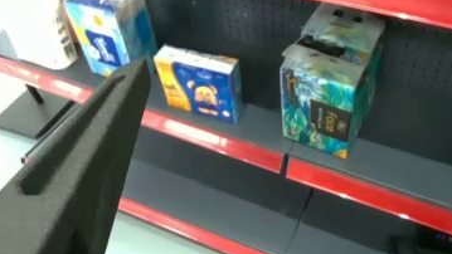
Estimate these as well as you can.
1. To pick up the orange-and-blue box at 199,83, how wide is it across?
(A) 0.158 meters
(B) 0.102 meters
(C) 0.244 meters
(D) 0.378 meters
A
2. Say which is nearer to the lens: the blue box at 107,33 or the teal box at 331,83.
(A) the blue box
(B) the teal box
B
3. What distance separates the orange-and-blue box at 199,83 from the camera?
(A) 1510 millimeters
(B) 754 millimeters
B
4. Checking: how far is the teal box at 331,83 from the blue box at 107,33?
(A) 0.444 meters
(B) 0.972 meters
A
